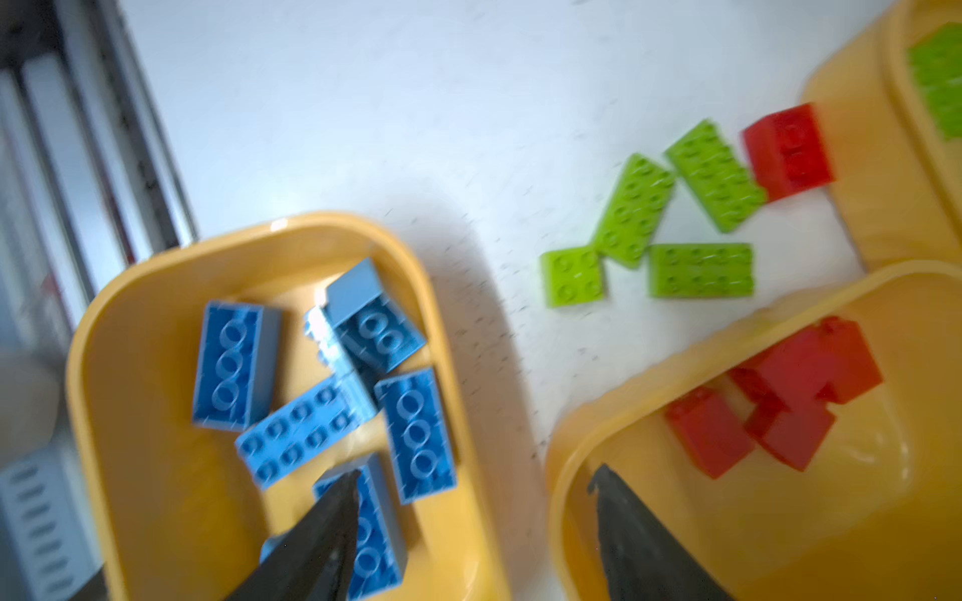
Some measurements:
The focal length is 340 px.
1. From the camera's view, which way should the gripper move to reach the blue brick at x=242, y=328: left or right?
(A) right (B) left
B
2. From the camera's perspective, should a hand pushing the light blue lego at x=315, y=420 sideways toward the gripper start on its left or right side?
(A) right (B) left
B
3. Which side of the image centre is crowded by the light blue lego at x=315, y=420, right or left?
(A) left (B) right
A
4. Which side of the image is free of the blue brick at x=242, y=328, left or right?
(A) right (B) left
A
